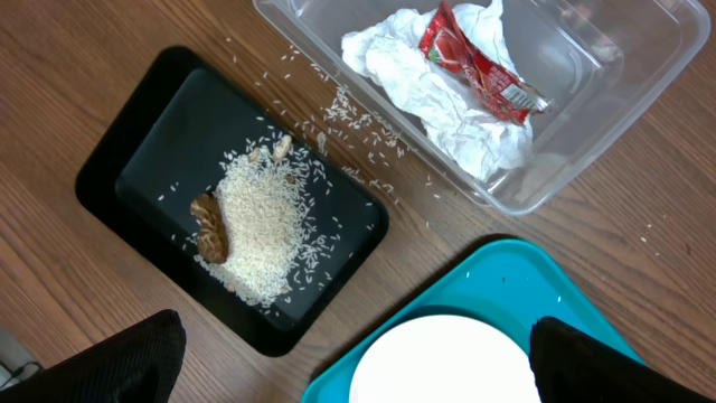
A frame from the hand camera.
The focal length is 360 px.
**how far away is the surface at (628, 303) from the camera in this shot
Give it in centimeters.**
34.9 centimeters

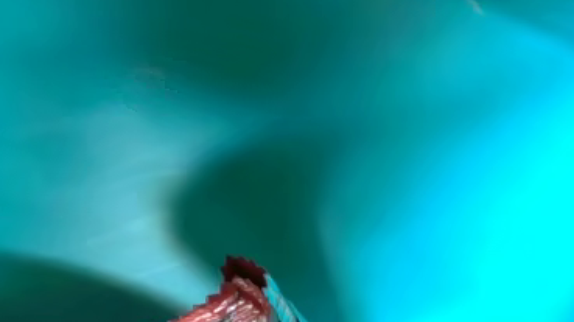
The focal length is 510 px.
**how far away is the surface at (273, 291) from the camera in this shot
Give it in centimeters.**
10.1 centimeters

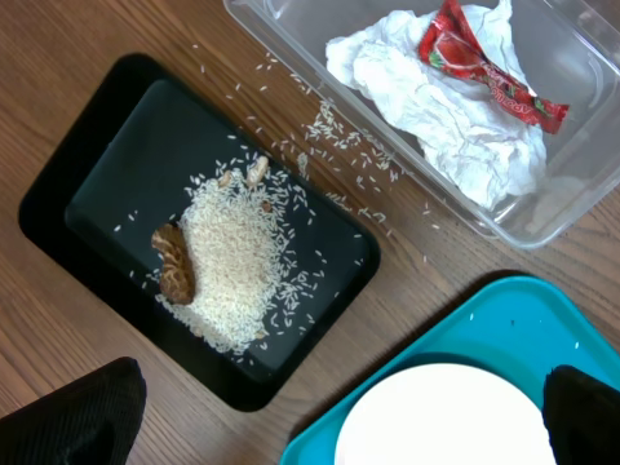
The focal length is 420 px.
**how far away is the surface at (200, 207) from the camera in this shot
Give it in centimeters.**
38.4 centimeters

